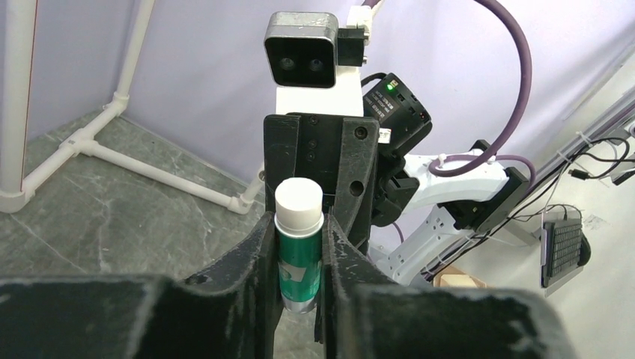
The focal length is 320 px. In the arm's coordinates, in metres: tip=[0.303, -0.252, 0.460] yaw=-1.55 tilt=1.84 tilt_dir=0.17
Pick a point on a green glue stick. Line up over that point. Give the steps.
Green glue stick: at (298, 218)
Spot straight below the gripper: below the image
Gap right in the image ≈ -0.011 m
Gap up in the image ≈ -0.026 m, ignoring height (the point only appears above the landing spot because of the viewpoint)
Image right, in the arm's axes = (cos(yaw), sin(yaw)) = (cos(-1.55), sin(-1.55)) = (0.021, -1.000)
Image up, in the arm's axes = (-sin(yaw), cos(yaw)) = (1.000, 0.021)
Move = gap right × image right + gap up × image up = -0.011 × (0.021, -1.000) + (-0.026) × (1.000, 0.021) = (-0.026, 0.010) m
New position = tip + move = (0.303, -0.252) + (-0.026, 0.010) = (0.277, -0.242) m
Distance to move = √((-0.026)² + 0.010²) = 0.028 m
Already lined up (within 0.02 m)? 0.028 ≥ 0.02, so no
